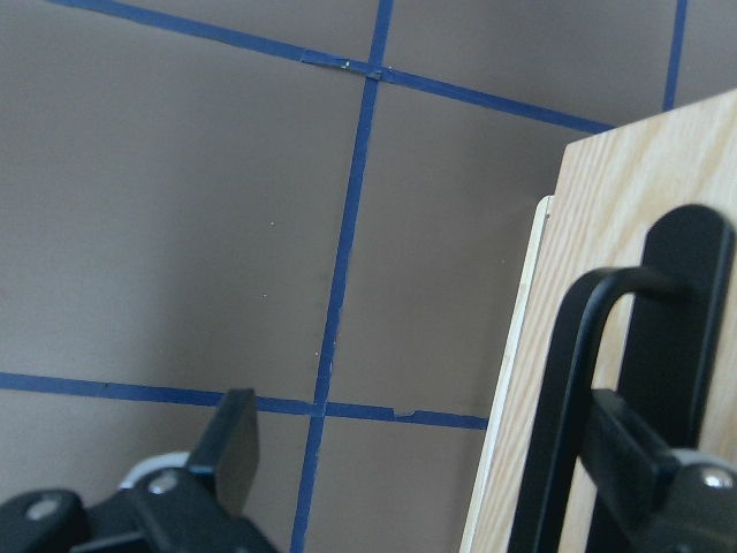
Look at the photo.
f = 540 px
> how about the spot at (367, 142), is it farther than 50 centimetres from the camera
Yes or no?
No
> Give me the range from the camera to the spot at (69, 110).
Roughly 32.9 centimetres
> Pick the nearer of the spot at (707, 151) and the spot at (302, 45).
The spot at (707, 151)
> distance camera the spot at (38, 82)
Roughly 32.4 centimetres
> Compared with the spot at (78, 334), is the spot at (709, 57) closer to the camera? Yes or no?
No
